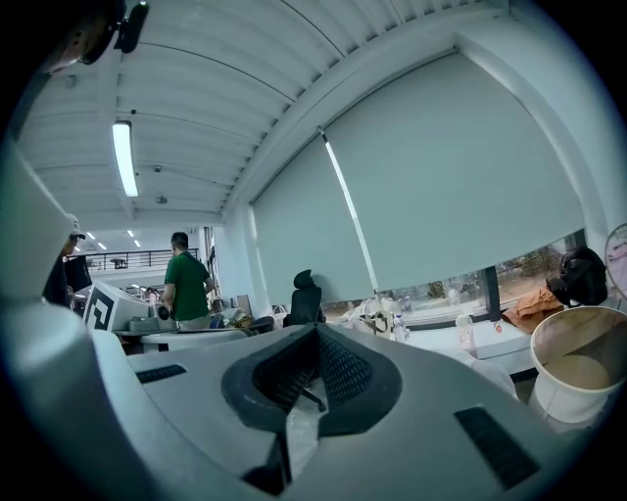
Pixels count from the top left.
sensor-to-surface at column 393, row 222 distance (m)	1.03
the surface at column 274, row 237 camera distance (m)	2.04
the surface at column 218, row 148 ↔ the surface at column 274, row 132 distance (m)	0.82
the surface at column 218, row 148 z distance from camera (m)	1.55
